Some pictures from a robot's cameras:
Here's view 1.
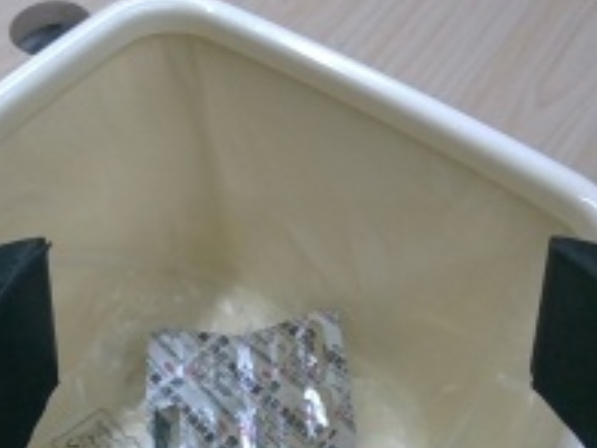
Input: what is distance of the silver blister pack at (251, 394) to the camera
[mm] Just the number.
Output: 256
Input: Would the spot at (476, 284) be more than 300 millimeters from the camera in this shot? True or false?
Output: false
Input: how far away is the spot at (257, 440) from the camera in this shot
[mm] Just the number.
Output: 248
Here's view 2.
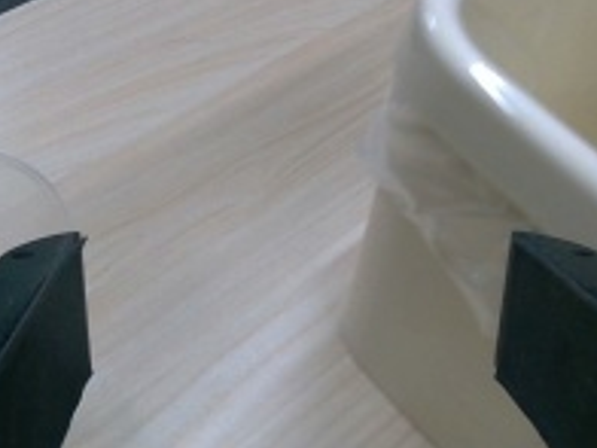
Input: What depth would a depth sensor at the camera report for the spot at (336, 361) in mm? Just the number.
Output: 258
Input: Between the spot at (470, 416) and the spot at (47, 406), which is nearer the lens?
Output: spot at (47, 406)
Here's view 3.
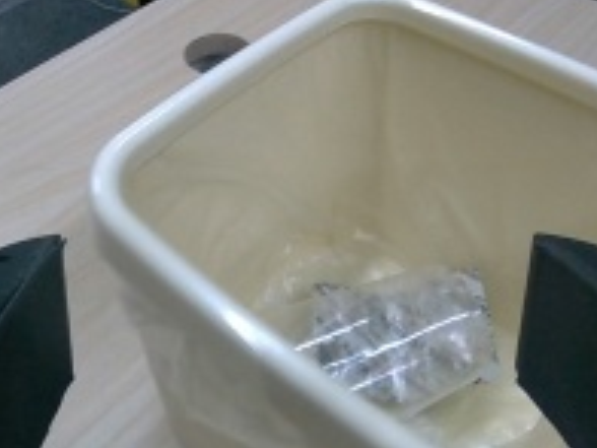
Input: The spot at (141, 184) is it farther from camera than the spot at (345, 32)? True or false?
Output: false
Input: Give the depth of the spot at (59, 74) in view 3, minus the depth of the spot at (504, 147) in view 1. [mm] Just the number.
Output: 273
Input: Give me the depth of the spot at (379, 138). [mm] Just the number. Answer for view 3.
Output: 298
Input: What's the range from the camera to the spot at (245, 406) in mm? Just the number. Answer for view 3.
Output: 169
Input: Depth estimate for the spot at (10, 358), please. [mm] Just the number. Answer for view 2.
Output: 70
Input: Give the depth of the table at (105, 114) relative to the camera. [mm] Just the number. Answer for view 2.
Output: 316
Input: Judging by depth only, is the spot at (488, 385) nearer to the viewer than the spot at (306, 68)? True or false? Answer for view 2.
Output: true
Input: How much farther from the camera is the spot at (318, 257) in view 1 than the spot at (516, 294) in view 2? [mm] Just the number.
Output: 146
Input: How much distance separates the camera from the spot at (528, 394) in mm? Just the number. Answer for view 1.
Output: 173
